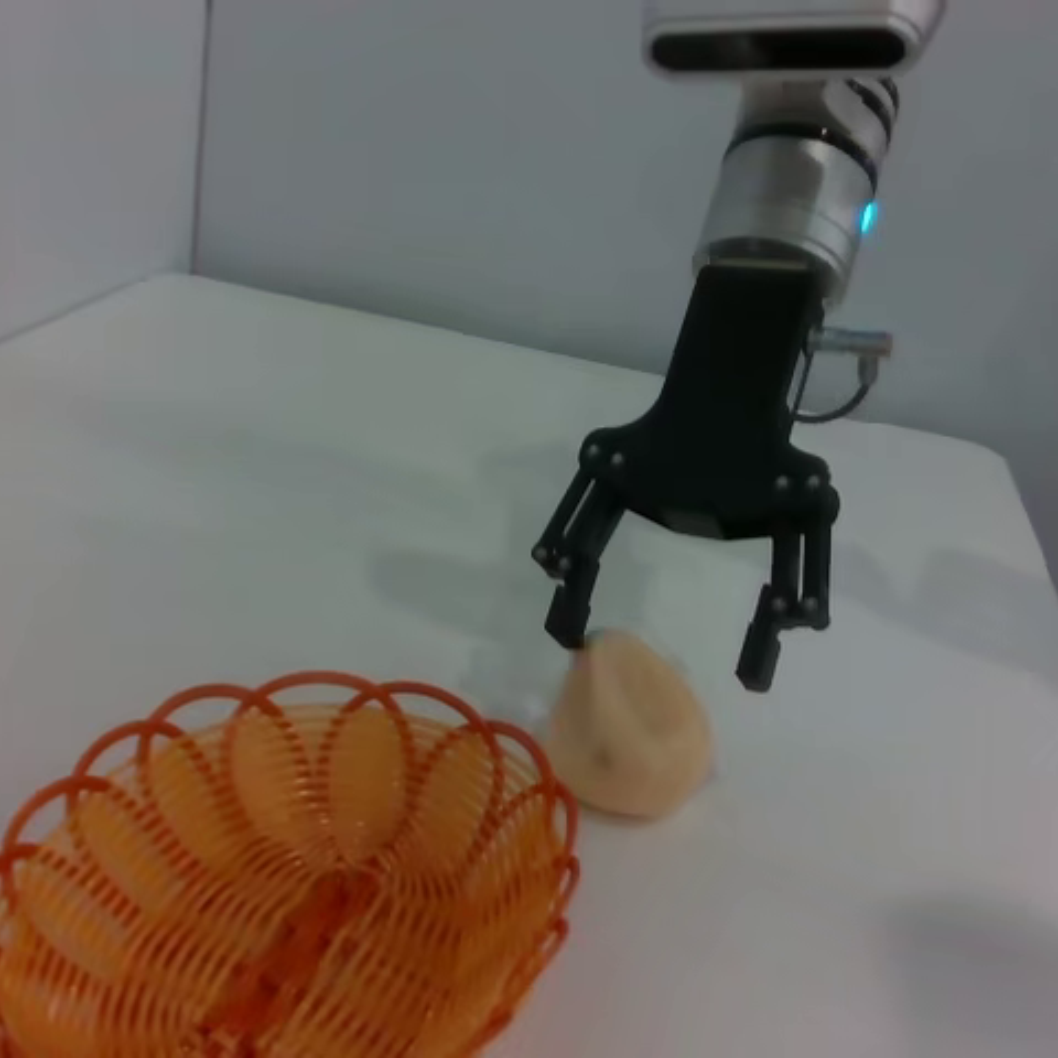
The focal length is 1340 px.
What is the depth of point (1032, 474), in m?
0.88
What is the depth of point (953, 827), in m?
0.48
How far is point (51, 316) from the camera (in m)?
0.80
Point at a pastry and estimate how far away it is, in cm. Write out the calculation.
Location: (631, 724)
Endpoints: (565, 672), (690, 797)
Span in the image = √((690 - 565)² + (797 - 672)²) = 177 px
Actual span ≈ 6.0 cm
Distance = focal length · actual span / span in the image = 1340 · 6.0 / 177 = 45.4 cm
